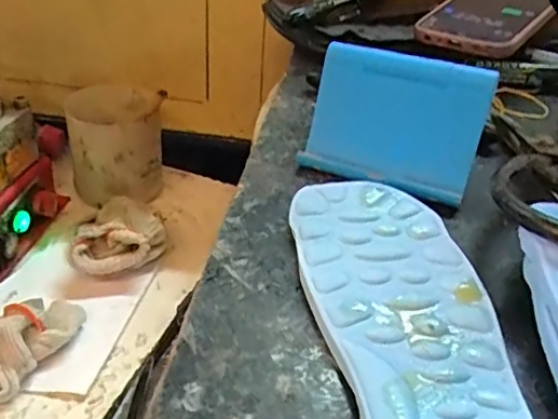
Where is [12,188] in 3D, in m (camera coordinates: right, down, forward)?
(-0.243, -0.019, 0.544)

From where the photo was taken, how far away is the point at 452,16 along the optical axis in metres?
0.465

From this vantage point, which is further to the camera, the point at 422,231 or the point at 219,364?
the point at 422,231

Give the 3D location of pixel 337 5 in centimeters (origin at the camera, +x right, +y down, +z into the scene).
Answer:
(4.9, -17.0, 49.9)

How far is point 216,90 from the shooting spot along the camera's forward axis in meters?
0.650

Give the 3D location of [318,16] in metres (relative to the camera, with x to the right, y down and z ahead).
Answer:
(0.032, -0.156, 0.483)

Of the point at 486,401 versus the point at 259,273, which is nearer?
the point at 486,401

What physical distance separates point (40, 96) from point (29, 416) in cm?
38.4

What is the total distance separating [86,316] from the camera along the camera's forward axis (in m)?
0.485

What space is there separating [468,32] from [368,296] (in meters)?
0.268

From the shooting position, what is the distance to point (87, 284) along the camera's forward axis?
0.509 m

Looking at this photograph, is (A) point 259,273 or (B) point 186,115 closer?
(A) point 259,273

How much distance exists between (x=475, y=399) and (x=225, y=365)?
0.097 meters

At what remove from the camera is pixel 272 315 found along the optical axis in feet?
0.869

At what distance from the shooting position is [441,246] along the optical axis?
28.5 centimetres

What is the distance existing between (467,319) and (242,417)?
10.2 cm

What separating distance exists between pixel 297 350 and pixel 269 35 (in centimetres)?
43.9

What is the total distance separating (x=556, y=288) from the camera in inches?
9.35

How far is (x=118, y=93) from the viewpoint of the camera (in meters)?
0.633

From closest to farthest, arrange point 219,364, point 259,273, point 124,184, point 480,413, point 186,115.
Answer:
point 480,413
point 219,364
point 259,273
point 124,184
point 186,115

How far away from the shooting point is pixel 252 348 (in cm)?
24.9

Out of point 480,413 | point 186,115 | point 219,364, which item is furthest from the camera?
point 186,115

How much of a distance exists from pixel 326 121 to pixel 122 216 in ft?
0.874
